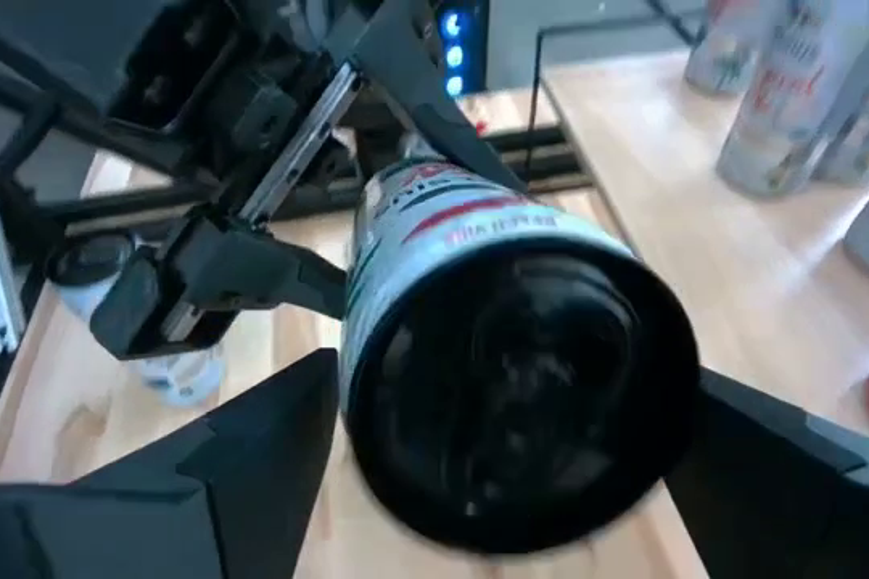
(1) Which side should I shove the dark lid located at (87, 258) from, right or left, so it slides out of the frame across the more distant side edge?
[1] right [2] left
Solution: 2
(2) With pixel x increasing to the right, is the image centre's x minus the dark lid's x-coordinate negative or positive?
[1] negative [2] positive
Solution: 2
